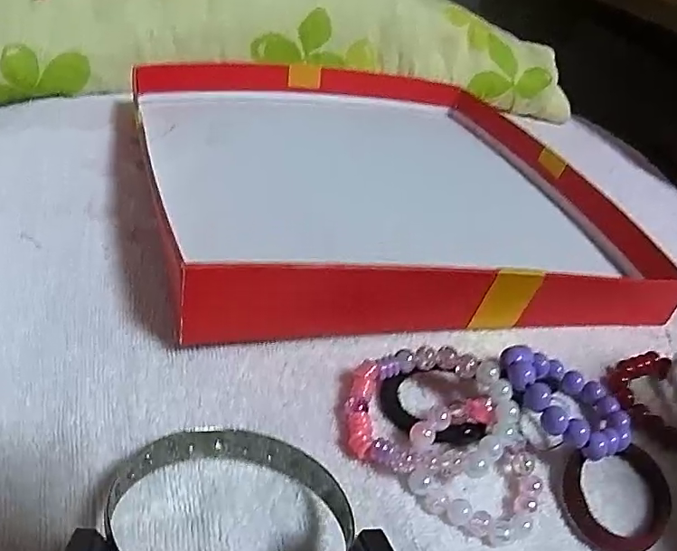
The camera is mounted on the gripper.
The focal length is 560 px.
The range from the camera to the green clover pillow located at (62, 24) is 360 mm.
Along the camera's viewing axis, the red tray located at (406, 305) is 197 mm out.
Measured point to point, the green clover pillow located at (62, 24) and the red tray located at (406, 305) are 348 mm apart.
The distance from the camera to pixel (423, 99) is 448 mm.
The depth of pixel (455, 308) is 206 mm.
